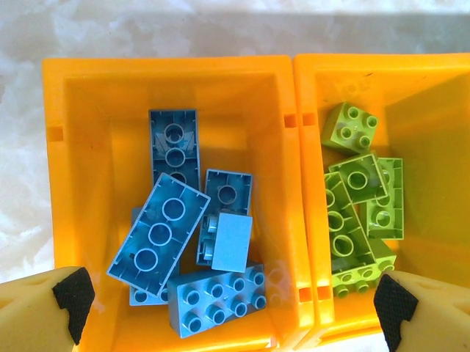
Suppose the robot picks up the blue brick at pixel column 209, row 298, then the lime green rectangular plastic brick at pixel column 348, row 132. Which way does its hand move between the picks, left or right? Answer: right
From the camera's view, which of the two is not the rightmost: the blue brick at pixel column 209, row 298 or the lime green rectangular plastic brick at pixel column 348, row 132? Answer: the blue brick
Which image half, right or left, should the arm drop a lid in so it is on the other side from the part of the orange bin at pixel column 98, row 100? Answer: right
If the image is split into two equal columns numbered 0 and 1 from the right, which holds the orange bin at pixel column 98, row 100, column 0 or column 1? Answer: column 1
